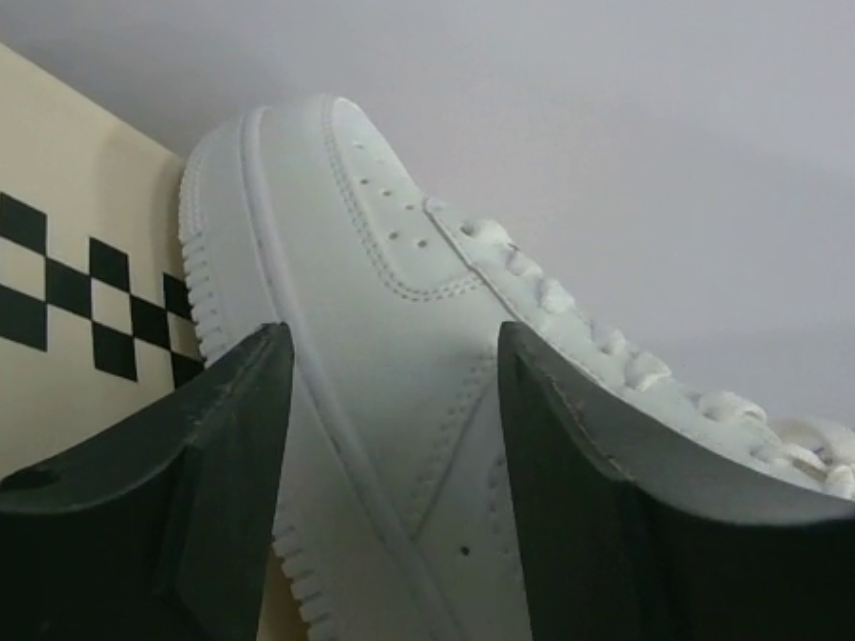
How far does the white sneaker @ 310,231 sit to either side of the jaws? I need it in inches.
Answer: Left by 0.7 in.
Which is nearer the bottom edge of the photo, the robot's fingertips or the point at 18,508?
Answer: The point at 18,508.
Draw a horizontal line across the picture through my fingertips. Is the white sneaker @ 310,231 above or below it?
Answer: Above.
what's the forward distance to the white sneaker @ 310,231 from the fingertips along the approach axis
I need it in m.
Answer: 0.030 m.
